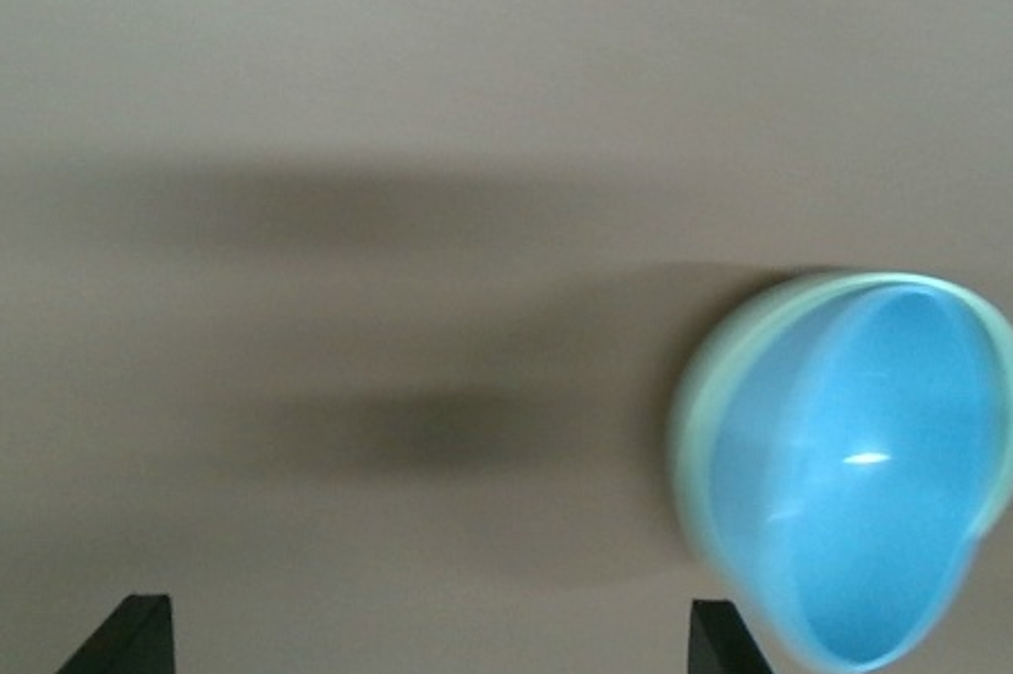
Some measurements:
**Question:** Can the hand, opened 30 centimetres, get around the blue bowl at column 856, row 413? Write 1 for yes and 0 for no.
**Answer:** 1

